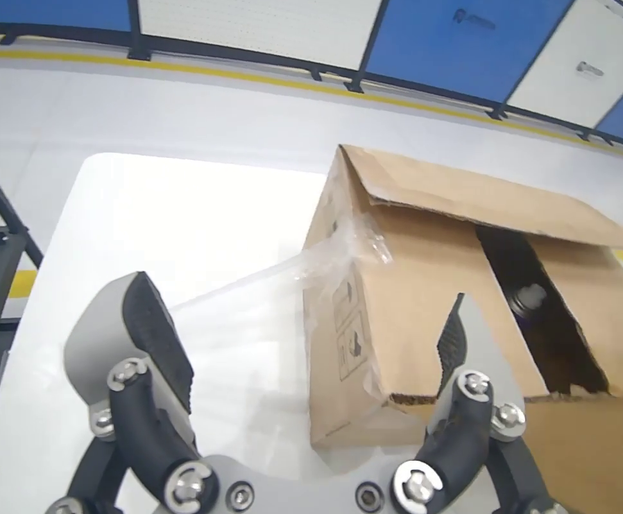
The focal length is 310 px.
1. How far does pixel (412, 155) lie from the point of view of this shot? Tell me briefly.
Looks like 197.3 cm.
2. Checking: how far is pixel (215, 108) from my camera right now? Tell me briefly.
About 177.0 cm from the camera.
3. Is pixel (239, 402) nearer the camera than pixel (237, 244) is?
yep
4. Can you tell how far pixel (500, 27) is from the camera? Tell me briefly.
Looks like 217.2 cm.
